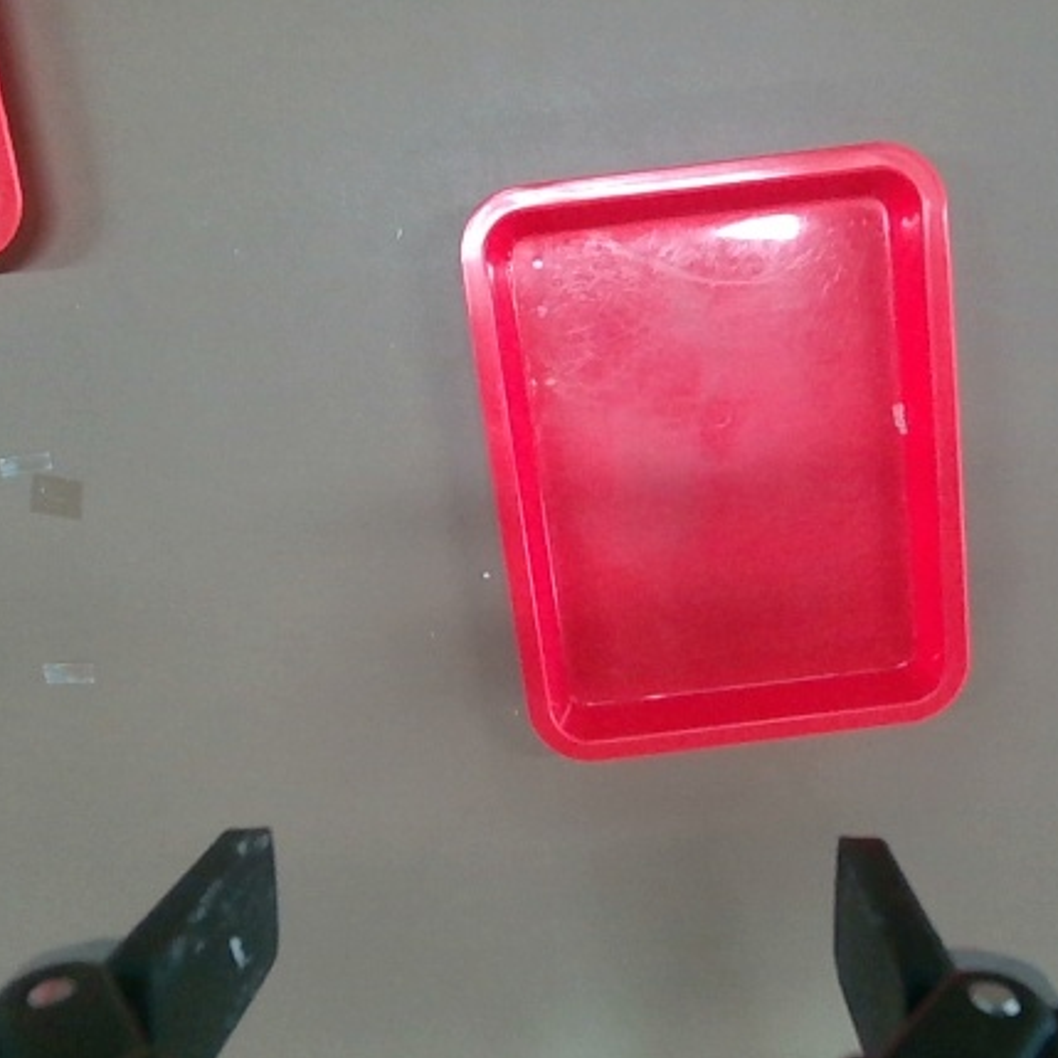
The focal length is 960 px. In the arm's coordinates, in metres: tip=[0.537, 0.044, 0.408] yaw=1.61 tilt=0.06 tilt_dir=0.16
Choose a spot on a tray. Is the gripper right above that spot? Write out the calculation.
Tray: at (721, 445)
Going straight down, the gripper lands at: (597, 492)
Gap right in the image: about 0.073 m
Gap up in the image: about 0.027 m
Image right, in the arm's axes = (cos(yaw), sin(yaw)) = (cos(1.61), sin(1.61)) = (-0.039, 0.999)
Image up, in the arm's axes = (-sin(yaw), cos(yaw)) = (-0.999, -0.039)
Move = gap right * image right + gap up * image up = 0.073 * (-0.039, 0.999) + 0.027 * (-0.999, -0.039) = (-0.030, 0.072) m
Target = tip + move = (0.537, 0.044) + (-0.030, 0.072) = (0.507, 0.116) m
Length of the move = sqrt((-0.030)^2 + 0.072^2) = 0.078 m
Lined up (within 0.02 m)? 0.078 >= 0.02, so no
